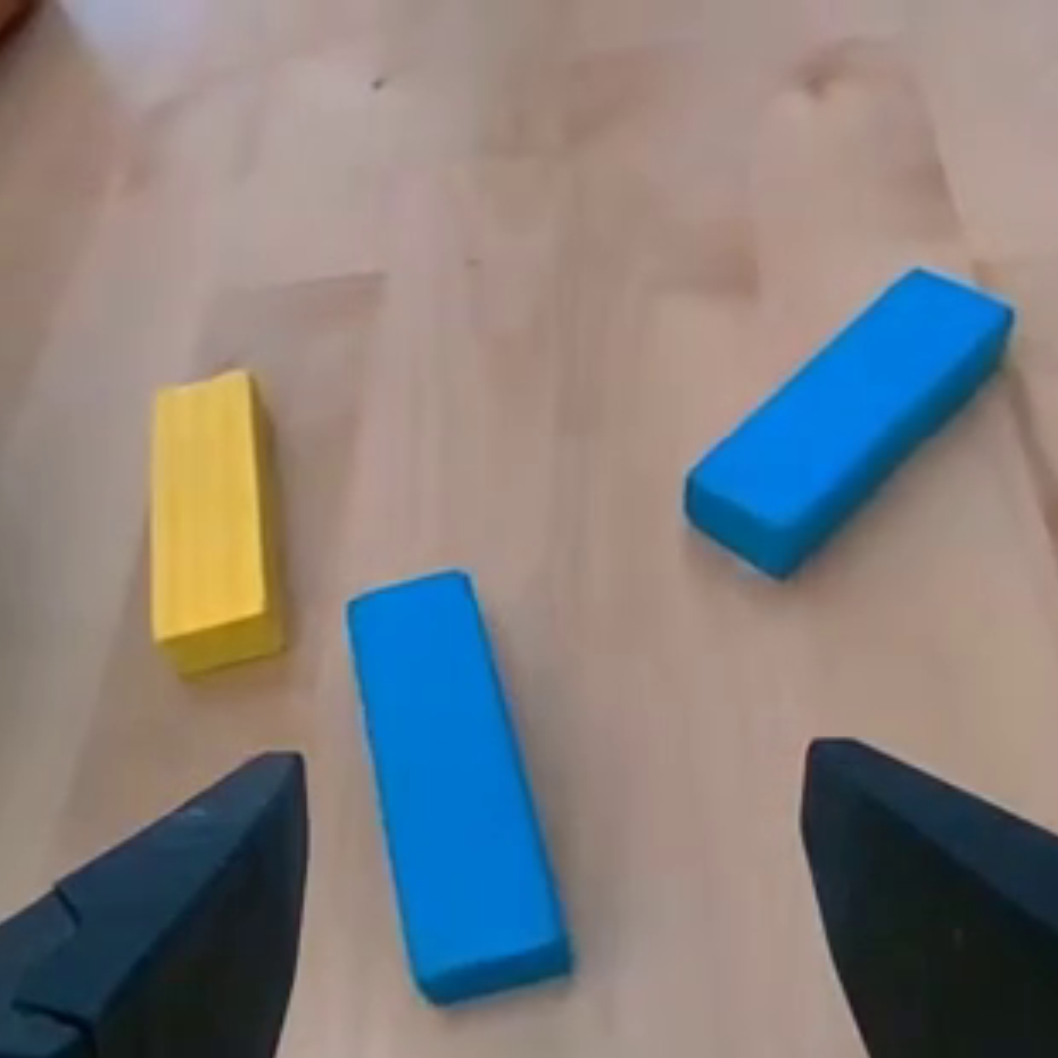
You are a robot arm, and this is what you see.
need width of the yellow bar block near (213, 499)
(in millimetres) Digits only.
26

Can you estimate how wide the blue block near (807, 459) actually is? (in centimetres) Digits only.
2.6

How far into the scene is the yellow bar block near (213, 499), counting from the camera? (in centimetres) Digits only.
23.3

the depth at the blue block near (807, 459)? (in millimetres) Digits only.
209

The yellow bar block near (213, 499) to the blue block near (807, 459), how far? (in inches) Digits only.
4.7

